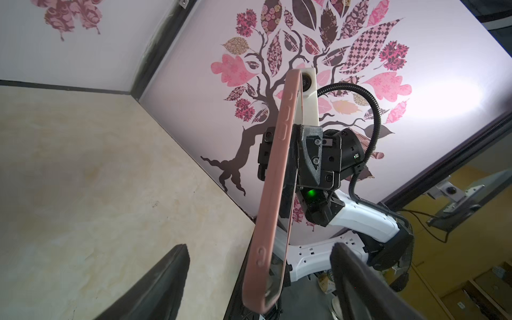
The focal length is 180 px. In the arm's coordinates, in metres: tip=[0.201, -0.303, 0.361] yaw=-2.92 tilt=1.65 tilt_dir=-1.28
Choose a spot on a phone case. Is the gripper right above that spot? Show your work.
Phone case: at (276, 180)
Where the gripper would land: below the image
Error right in the image: about -0.013 m
Error up in the image: about 0.015 m
Image right, in the arm's axes = (cos(yaw), sin(yaw)) = (cos(-2.92), sin(-2.92)) = (-0.976, -0.220)
Image up, in the arm's axes = (-sin(yaw), cos(yaw)) = (0.220, -0.976)
Move = error right * image right + error up * image up = -0.013 * (-0.976, -0.220) + 0.015 * (0.220, -0.976) = (0.016, -0.012) m
New position = tip + move = (0.201, -0.303) + (0.016, -0.012) = (0.217, -0.315) m
Length of the move = sqrt(0.016^2 + (-0.012)^2) = 0.02000 m
Lined up (within 0.02 m)? 0.02000 >= 0.02, so no
